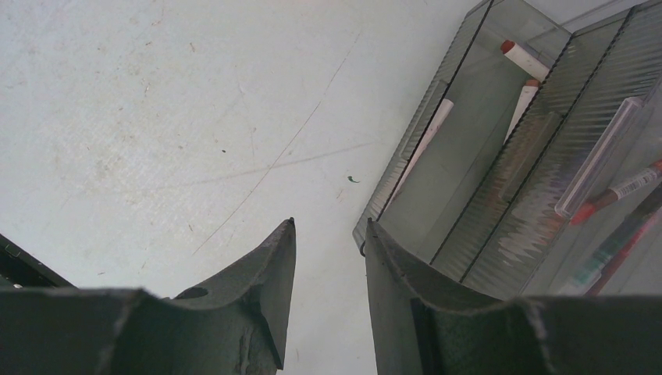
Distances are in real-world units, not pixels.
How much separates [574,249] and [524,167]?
64 millimetres

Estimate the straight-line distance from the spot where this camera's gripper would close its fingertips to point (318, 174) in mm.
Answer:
176

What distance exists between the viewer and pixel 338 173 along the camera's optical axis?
324 millimetres

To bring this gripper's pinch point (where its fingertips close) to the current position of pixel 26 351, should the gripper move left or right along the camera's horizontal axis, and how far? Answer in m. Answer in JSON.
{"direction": "left", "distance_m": 0.026}

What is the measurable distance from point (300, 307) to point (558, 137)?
0.267m

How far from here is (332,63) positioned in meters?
0.310

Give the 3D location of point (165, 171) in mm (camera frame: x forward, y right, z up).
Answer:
(310, -155, 15)

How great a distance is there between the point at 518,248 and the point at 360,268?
0.161 meters

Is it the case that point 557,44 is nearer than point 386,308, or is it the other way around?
point 386,308

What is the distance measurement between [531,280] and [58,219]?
39.0cm

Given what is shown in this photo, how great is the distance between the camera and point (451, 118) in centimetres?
32.4

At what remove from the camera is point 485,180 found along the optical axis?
0.274 metres

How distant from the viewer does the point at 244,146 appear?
31.3 cm

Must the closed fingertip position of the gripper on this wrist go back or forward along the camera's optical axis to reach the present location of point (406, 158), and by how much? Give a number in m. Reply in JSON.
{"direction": "forward", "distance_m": 0.124}

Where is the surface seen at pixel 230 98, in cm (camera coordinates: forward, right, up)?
(30.6, -9.4, 8.1)

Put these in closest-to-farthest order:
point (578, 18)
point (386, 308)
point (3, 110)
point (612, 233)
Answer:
point (386, 308)
point (612, 233)
point (578, 18)
point (3, 110)

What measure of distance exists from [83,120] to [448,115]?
0.334 meters

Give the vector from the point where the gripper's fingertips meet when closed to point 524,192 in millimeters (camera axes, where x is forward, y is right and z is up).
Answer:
(76, 131, 14)

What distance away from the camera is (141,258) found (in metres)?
0.318

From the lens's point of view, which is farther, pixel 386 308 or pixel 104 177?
pixel 104 177

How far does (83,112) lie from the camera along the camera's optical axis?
29.6cm

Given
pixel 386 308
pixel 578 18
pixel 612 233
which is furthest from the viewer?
pixel 578 18

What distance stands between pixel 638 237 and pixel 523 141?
3.80 inches

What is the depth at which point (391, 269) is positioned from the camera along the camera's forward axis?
90 mm

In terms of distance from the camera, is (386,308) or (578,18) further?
(578,18)

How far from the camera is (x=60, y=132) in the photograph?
0.296 metres

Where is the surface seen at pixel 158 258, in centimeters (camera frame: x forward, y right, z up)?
(32.0, -16.7, -6.8)
